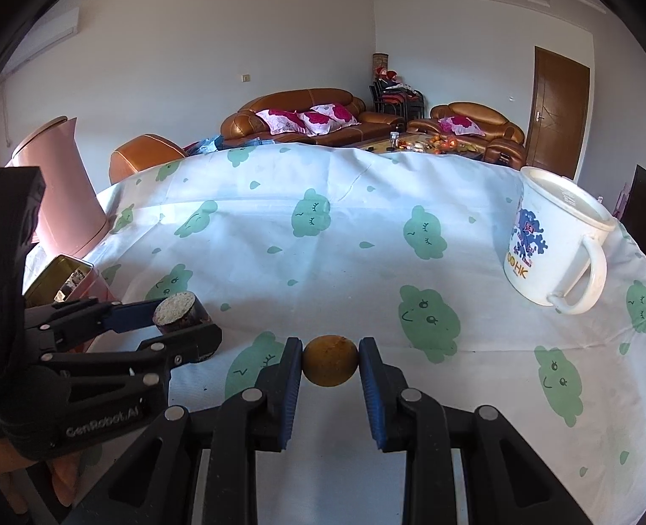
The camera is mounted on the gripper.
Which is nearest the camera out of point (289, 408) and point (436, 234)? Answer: point (289, 408)
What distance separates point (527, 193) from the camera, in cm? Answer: 15.0
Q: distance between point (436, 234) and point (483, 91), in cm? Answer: 399.6
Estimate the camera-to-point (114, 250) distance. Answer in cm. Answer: 26.6
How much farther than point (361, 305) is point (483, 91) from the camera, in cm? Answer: 238.2
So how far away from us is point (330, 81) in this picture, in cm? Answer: 296.9
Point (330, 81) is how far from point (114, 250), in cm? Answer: 370.6
